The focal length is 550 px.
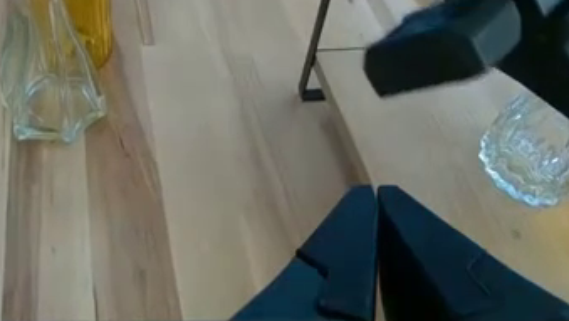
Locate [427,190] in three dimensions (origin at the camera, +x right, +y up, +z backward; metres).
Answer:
(0.090, -0.019, -0.341)

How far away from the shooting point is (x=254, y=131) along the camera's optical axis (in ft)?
1.322

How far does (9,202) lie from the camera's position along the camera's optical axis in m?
0.337

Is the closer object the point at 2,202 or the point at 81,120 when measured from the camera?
the point at 2,202

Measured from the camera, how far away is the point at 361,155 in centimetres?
34.9

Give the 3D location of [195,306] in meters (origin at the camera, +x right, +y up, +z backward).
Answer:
(-0.049, -0.081, -0.317)

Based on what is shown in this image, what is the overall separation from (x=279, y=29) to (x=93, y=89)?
0.576 feet

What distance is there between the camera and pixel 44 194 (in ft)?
1.126

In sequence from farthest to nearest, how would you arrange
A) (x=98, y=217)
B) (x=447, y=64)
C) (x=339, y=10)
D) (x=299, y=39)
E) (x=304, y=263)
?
(x=339, y=10), (x=299, y=39), (x=98, y=217), (x=447, y=64), (x=304, y=263)

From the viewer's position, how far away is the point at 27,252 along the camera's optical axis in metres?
0.319

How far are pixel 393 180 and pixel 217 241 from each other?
0.378 ft

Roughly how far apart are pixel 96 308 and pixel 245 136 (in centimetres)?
15.1

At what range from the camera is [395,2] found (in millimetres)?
541

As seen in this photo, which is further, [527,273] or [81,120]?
[81,120]

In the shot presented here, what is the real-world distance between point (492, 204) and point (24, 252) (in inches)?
11.01

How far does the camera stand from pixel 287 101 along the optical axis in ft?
1.405

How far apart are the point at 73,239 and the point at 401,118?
0.729 feet

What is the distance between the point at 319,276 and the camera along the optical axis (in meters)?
0.069

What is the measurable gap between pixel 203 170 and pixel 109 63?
121 mm

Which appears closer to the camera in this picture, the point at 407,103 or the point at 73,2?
the point at 73,2

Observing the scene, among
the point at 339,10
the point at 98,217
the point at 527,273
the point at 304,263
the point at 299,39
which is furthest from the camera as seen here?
the point at 339,10

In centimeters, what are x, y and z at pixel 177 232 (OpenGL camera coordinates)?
(-6.5, -4.3, -34.3)

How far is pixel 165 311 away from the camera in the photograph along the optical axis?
12.30 inches
